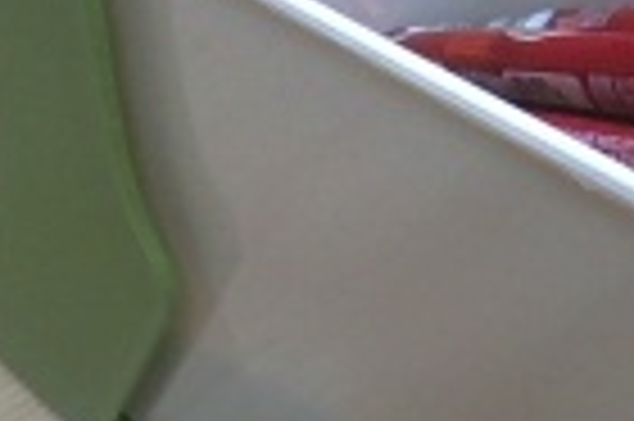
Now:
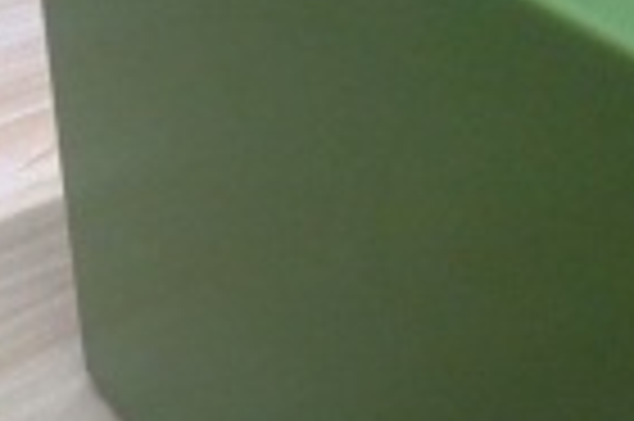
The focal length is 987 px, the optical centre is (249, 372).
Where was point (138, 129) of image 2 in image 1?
out of view
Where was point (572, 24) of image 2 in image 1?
out of view
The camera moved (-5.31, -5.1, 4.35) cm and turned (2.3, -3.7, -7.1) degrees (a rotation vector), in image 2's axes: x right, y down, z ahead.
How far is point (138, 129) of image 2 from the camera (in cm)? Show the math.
Match in image 1: out of view, so can't triangulate
Depth by eye ~ 14.7 cm
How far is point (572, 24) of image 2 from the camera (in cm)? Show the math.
Match in image 1: out of view, so can't triangulate
Depth by eye ~ 7.7 cm
